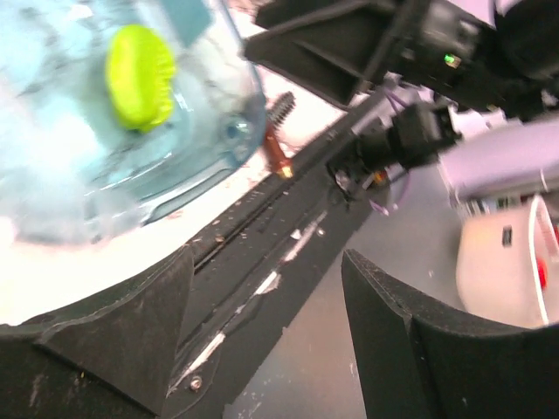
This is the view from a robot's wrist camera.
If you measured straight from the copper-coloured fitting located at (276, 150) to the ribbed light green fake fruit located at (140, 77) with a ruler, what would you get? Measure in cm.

17.6 cm

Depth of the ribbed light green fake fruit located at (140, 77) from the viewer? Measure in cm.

27.6 cm

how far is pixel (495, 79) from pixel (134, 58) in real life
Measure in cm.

28.1 cm

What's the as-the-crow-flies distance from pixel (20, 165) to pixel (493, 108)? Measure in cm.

37.1 cm

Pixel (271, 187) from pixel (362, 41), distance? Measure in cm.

23.2 cm

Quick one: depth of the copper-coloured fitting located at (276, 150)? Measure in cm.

40.9 cm

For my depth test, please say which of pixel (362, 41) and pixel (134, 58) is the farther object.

pixel (134, 58)

